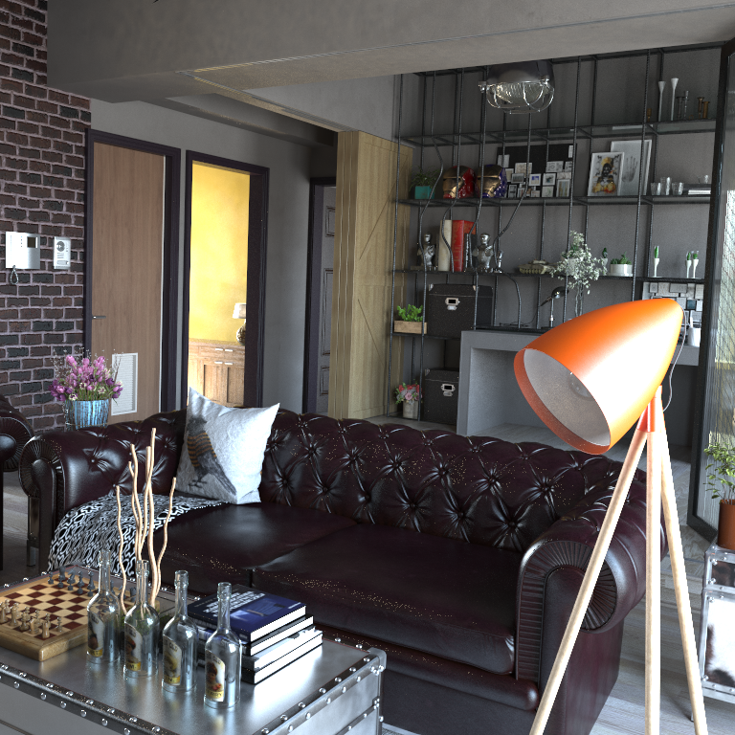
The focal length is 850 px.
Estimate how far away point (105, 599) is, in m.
2.163
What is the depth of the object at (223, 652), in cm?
200.2
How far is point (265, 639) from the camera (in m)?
2.285
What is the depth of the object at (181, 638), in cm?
207.1
